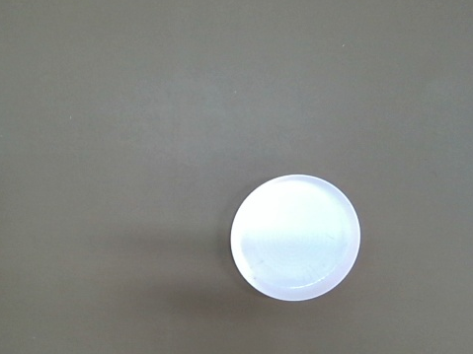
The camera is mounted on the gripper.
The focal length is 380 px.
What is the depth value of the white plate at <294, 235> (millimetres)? Roughly 563 mm
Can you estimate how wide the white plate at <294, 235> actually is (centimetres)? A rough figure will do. Roughly 19 cm
